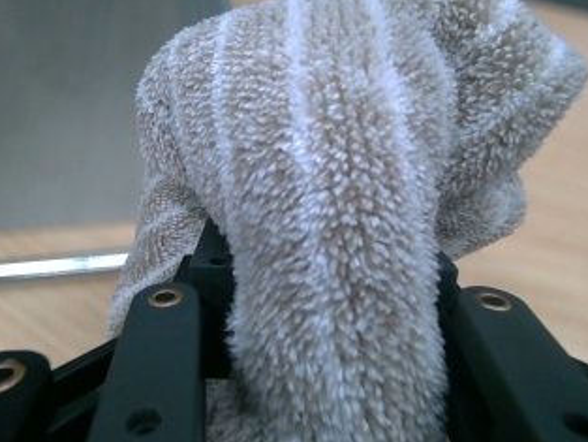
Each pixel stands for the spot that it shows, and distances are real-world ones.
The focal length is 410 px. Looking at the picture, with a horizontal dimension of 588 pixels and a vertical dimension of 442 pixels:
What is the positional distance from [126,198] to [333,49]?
6.26 inches

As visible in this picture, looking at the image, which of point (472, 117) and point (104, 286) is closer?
point (472, 117)

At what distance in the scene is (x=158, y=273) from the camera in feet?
0.31

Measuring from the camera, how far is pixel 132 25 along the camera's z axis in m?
0.31

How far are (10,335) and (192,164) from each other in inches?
5.00

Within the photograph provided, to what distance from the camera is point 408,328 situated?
6.6 centimetres

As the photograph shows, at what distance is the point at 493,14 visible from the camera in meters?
0.08

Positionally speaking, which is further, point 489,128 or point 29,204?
point 29,204

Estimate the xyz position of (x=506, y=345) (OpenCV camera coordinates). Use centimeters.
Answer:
(3.2, 1.9, 6.4)

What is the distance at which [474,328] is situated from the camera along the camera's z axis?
68mm

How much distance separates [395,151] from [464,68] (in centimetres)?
2.6

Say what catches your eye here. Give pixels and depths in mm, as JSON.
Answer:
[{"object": "striped cloth", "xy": [344, 211], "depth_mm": 65}]

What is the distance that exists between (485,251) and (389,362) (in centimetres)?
16.1

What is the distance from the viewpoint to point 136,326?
65mm

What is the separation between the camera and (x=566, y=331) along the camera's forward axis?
181 millimetres

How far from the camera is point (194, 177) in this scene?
0.263ft

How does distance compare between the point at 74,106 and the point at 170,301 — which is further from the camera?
the point at 74,106

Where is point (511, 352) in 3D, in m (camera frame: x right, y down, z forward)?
(0.032, 0.020, 0.062)
